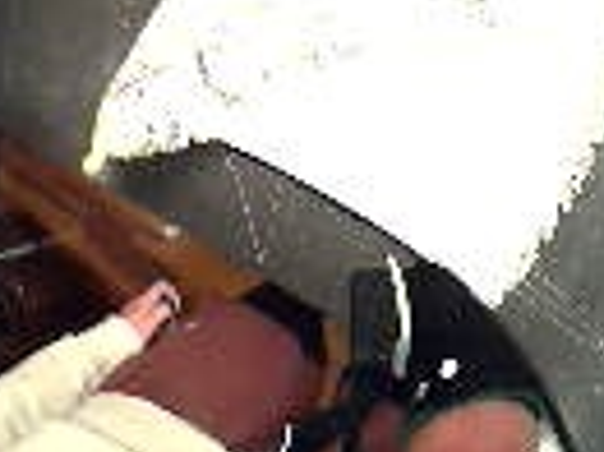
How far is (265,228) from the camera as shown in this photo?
298 mm

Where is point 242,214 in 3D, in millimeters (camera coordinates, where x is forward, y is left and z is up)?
(302, 49, 10)

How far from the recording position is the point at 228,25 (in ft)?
0.858

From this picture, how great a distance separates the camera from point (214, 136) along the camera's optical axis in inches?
11.19

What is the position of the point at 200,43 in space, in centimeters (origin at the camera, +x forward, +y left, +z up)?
(26.8, 7.3, 15.1)

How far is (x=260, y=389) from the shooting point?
0.394 m

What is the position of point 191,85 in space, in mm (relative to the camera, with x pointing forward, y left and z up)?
(277, 85, 119)

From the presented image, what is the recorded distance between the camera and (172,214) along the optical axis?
0.321 metres

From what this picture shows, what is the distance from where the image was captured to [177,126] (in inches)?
11.30

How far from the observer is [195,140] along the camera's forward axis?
29.4cm

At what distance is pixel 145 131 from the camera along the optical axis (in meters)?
0.291

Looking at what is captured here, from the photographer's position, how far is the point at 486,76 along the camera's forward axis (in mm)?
224
